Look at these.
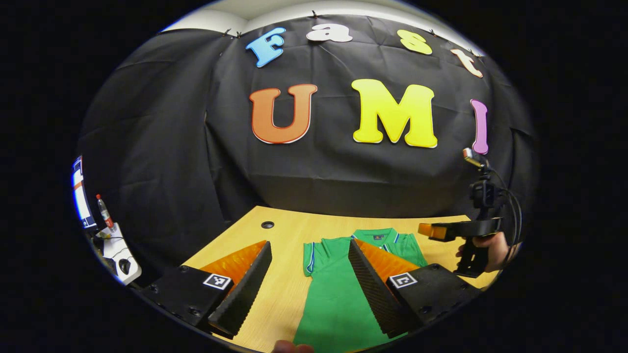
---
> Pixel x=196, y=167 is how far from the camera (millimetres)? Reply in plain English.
Measured from the camera, pixel x=196, y=167 is 582 mm away.
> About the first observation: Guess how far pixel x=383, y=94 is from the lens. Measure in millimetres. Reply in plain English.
Looking through the camera, pixel x=383, y=94 is about 479 mm away.
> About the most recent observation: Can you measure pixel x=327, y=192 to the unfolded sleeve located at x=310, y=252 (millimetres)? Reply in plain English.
The Euclidean distance from pixel x=327, y=192 to the unfolded sleeve located at x=310, y=252 measures 291 mm.
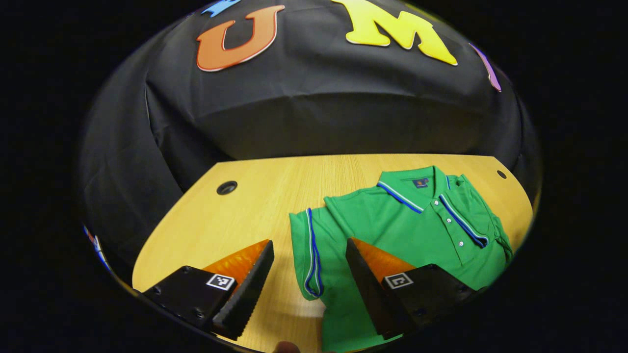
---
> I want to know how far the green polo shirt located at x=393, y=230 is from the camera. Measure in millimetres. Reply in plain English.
The distance from the camera to the green polo shirt located at x=393, y=230 comes out to 183 mm.
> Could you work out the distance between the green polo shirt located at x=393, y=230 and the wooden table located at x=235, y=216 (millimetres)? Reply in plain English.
A straight line from the green polo shirt located at x=393, y=230 to the wooden table located at x=235, y=216 would be 255 mm long.
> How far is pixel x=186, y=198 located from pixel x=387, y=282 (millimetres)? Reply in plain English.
Pixel x=186, y=198 and pixel x=387, y=282 sit about 429 mm from each other.
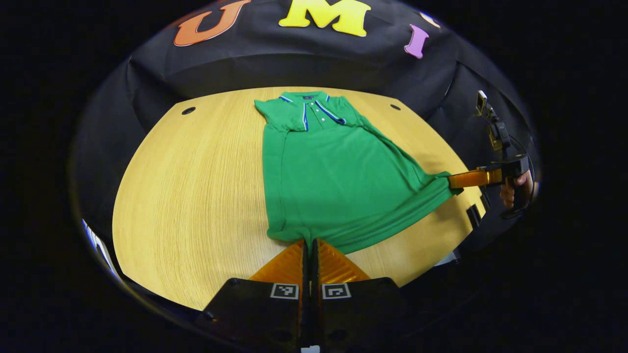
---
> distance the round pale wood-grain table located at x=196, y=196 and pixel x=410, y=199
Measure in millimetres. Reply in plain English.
In the real scene, the round pale wood-grain table located at x=196, y=196 and pixel x=410, y=199 are separated by 365 mm, point to point.
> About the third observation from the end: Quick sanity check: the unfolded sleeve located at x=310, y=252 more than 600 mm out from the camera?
nope
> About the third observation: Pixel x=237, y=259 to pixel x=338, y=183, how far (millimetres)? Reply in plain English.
Measured point to point, pixel x=237, y=259 and pixel x=338, y=183 are 202 mm apart.
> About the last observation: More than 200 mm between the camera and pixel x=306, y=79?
yep
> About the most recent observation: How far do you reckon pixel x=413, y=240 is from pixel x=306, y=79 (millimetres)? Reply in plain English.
In the real scene, pixel x=413, y=240 and pixel x=306, y=79 are separated by 668 mm, point to point.
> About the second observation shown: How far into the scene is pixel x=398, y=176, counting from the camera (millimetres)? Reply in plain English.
The distance from the camera to pixel x=398, y=176 comes out to 283 mm.
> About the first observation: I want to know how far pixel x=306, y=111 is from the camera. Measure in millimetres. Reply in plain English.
The distance from the camera to pixel x=306, y=111 comes out to 563 mm.
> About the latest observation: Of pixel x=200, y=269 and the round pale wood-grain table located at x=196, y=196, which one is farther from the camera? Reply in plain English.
For the round pale wood-grain table located at x=196, y=196 versus pixel x=200, y=269, the deeper object is the round pale wood-grain table located at x=196, y=196.
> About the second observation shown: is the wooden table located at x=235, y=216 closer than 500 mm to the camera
yep
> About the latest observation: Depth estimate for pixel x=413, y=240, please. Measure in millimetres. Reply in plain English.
From the lens, pixel x=413, y=240 is about 206 mm away.
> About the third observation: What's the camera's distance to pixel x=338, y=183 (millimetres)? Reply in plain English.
The range from the camera to pixel x=338, y=183 is 254 mm.
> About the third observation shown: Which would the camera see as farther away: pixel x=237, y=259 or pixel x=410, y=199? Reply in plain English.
Between pixel x=237, y=259 and pixel x=410, y=199, the more distant from the lens is pixel x=410, y=199.
